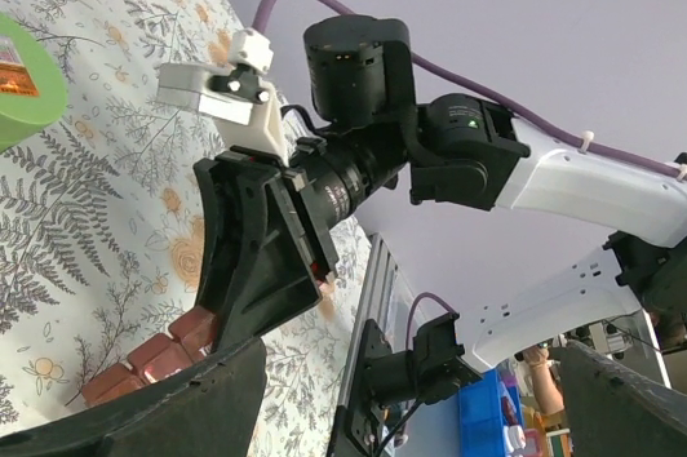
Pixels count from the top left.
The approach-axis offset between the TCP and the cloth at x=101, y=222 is 17.5 centimeters.
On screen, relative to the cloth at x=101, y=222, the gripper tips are lower.
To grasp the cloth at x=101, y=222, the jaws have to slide left.
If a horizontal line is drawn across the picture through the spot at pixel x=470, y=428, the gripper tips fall above it.
